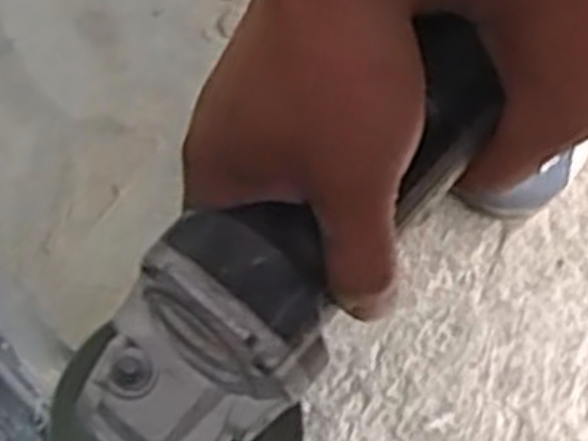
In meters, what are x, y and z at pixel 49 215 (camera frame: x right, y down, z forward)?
(-0.187, -0.004, 0.772)

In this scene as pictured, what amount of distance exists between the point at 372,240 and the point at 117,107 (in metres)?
0.493

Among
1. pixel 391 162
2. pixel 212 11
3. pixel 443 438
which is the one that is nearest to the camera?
pixel 391 162

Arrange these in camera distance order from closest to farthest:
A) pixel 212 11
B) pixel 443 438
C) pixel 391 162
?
1. pixel 391 162
2. pixel 443 438
3. pixel 212 11

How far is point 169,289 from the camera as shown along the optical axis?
348mm

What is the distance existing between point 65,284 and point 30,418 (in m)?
0.347

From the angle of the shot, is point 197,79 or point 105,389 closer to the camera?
point 105,389

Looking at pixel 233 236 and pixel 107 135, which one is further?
pixel 107 135

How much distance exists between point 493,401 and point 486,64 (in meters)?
0.428

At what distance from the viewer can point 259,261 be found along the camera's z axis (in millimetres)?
343

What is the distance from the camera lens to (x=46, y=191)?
0.777 m

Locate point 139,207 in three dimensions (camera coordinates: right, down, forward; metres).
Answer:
(-0.117, -0.010, 0.771)

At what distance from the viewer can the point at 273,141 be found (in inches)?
13.66

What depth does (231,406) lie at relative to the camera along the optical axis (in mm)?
358

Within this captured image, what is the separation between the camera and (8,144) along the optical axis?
784mm

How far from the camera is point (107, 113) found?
0.796 m

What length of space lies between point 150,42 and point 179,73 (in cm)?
3.9

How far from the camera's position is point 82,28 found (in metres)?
0.816

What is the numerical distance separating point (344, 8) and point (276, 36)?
0.025 meters

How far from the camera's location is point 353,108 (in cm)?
33.9

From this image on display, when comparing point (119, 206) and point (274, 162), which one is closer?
point (274, 162)

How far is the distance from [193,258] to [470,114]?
0.389 feet

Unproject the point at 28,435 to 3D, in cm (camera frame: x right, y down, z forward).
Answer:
(-10.8, 8.8, 40.9)
